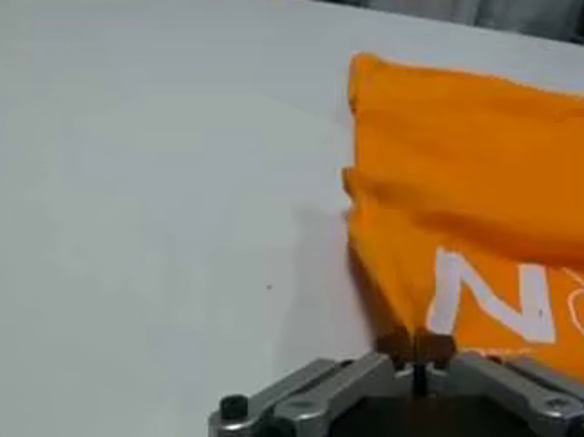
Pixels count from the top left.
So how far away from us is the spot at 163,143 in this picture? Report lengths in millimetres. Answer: 346 mm
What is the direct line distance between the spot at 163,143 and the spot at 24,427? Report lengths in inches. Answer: 7.1 in
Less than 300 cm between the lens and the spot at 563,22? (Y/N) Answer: Y
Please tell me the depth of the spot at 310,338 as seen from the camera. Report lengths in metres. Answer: 0.239 m
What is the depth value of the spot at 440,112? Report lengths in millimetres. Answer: 395 mm
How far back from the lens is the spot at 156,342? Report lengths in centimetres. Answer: 23.3 cm
